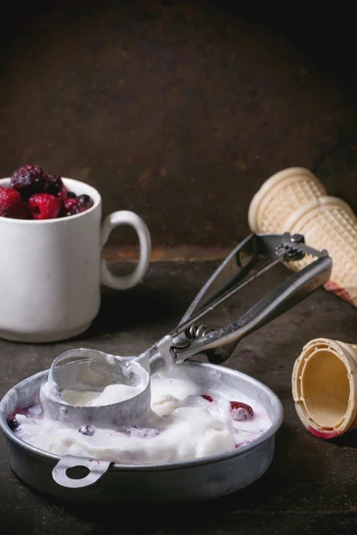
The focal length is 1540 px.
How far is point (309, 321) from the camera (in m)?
0.991
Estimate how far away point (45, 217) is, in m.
0.929
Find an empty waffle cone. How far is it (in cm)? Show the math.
Position in the image: (282, 199)
Opposite edges: (249, 226), (312, 174)
Size in pixels = √((312 - 249)² + (226 - 174)²) = 82 px
Real size ≈ 5.6 cm
Distance from the camera = focal length × real size / size in pixels = 1540 × 5.6 / 82 = 105.2 cm
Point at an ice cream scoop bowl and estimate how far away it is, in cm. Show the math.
Position in the image: (95, 381)
Opposite edges: (41, 384), (150, 392)
Size in pixels = √((150 - 41)² + (392 - 384)²) = 109 px
Real size ≈ 5.8 cm
Distance from the camera = focal length × real size / size in pixels = 1540 × 5.8 / 109 = 81.9 cm
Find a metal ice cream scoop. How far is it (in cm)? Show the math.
Position in the image: (185, 334)
Opposite edges: (53, 417), (327, 251)
Size in pixels = √((327 - 53)² + (417 - 251)²) = 320 px
Real size ≈ 17.9 cm
Distance from the camera = focal length × real size / size in pixels = 1540 × 17.9 / 320 = 86.1 cm
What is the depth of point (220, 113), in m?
1.080
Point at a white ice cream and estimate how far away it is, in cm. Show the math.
Position in the image: (165, 431)
Opposite edges: (17, 434), (269, 418)
Size in pixels = √((269 - 17)² + (434 - 418)²) = 253 px
Real size ≈ 12.8 cm
Distance from the camera = focal length × real size / size in pixels = 1540 × 12.8 / 253 = 77.9 cm
